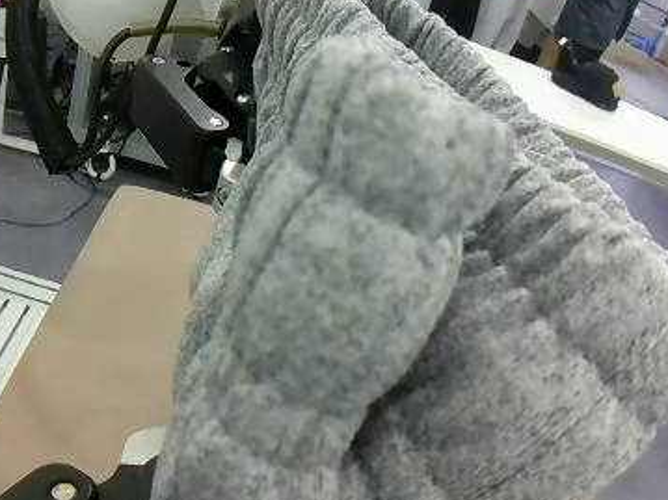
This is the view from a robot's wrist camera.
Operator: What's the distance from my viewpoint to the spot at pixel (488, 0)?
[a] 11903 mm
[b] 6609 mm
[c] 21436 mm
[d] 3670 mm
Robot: [d]
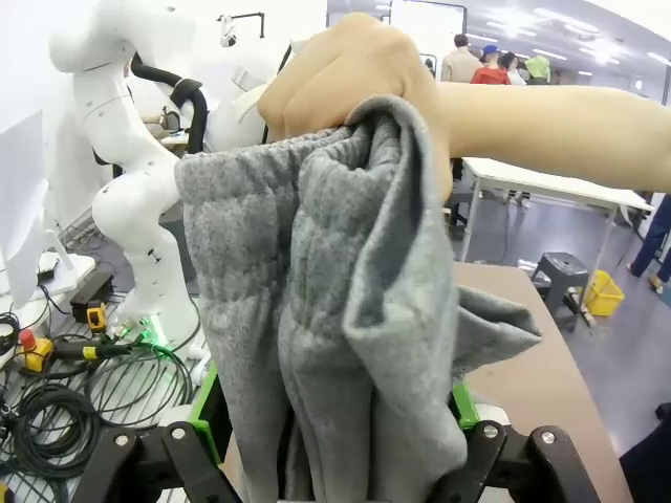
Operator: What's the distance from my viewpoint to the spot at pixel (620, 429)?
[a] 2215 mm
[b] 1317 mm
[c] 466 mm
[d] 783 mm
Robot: [b]
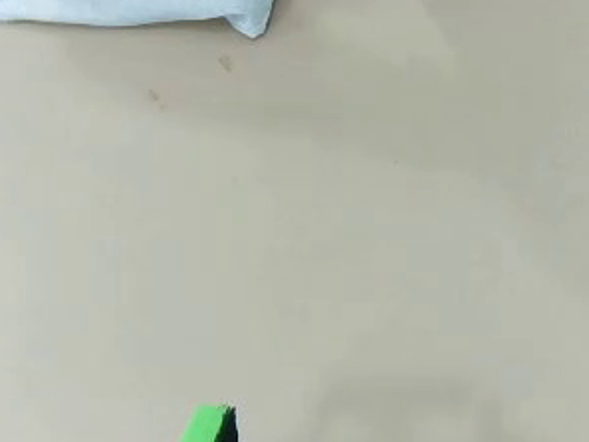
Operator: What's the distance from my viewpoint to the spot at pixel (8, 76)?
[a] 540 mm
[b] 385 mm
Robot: [a]
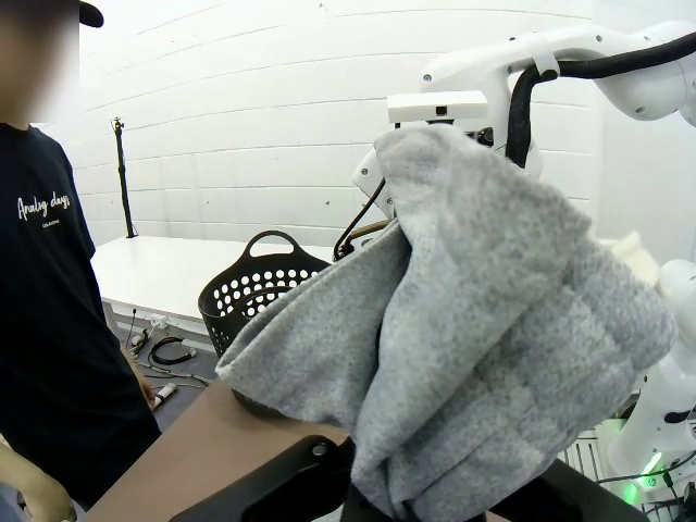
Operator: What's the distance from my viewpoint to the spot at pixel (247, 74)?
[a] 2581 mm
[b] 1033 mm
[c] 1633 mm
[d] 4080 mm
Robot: [c]
